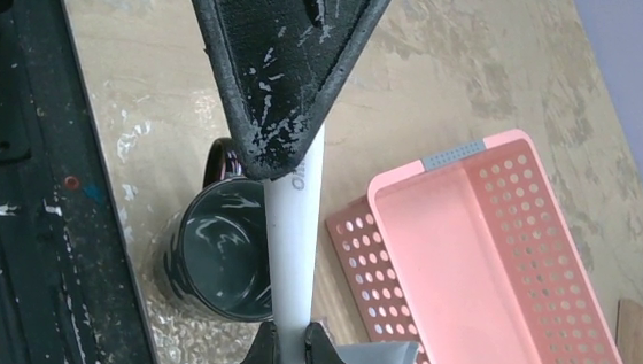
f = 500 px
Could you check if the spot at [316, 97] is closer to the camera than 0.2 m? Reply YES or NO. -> YES
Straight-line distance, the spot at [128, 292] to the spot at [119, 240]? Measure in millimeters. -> 38 mm
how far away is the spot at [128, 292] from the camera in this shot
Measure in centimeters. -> 35.3 cm
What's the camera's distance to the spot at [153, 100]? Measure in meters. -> 0.397 m
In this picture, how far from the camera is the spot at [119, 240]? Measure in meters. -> 0.360 m
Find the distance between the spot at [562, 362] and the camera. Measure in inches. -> 20.1 in
